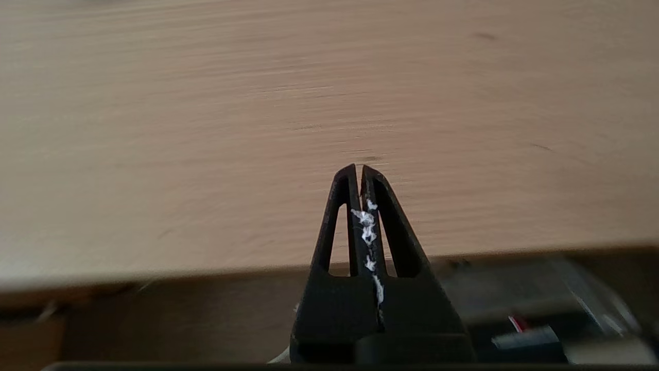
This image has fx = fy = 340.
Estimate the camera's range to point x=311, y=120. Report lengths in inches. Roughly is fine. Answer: 10
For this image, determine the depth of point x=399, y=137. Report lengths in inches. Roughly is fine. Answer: 9
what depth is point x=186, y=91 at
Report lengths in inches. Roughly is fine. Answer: 11
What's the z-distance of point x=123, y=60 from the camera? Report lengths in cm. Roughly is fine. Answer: 28
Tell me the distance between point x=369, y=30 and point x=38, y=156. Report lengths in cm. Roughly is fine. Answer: 28
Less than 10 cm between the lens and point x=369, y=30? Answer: no
